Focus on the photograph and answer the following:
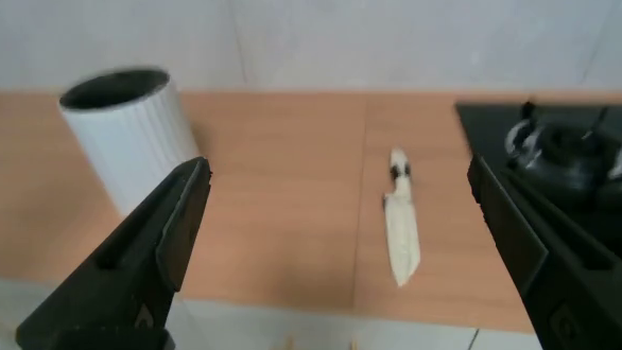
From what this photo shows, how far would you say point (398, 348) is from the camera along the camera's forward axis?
0.492 meters

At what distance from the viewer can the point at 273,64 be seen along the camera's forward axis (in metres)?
0.861

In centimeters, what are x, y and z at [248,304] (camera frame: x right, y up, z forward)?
(-7.6, -16.0, 42.9)

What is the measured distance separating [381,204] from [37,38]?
996 mm

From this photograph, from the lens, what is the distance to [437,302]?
1.359 ft

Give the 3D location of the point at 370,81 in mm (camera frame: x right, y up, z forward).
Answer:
(148, 232, 853)

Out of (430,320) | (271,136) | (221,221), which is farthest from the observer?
(271,136)

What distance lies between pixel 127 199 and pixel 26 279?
0.565 feet

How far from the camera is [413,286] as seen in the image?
1.414 feet

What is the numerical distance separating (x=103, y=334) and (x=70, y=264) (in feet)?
1.769

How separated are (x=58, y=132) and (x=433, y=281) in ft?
2.795

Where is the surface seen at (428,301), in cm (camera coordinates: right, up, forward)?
(14.1, -15.3, 41.6)

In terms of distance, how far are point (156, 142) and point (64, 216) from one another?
25.6 centimetres

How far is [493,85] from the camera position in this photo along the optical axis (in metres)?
0.817

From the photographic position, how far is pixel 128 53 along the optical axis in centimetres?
90.3

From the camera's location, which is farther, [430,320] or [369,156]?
[369,156]

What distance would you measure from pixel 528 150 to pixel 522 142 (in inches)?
0.87

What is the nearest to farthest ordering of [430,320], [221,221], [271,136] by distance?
[430,320], [221,221], [271,136]

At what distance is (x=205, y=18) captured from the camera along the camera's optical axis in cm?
81.1

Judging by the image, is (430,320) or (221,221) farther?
(221,221)

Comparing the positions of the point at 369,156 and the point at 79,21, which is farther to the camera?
the point at 79,21

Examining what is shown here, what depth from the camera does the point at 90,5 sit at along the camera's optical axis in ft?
2.738

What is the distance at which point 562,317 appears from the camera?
0.258ft
